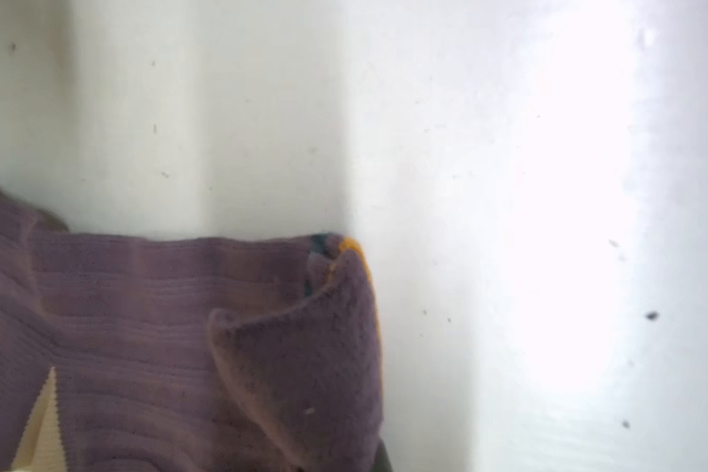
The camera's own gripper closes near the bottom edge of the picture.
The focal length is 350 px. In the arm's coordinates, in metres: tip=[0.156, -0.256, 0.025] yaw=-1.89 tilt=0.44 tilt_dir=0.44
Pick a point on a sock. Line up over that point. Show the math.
Sock: pixel (173, 371)
Going straight down, the gripper lands at: (362, 414)
Error right in the image ~ -0.063 m
Error up in the image ~ 0.012 m
Image right, in the arm's axes = (cos(yaw), sin(yaw)) = (cos(-1.89), sin(-1.89)) = (-0.314, -0.949)
Image up, in the arm's axes = (-sin(yaw), cos(yaw)) = (0.949, -0.314)
Move = error right * image right + error up * image up = -0.063 * (-0.314, -0.949) + 0.012 * (0.949, -0.314) = (0.031, 0.056) m
New position = tip + move = (0.156, -0.256) + (0.031, 0.056) = (0.187, -0.200) m
Distance to move = sqrt(0.031**2 + 0.056**2) = 0.064 m
Lined up before the move (within 0.02 m)? 0.064 >= 0.02, so no
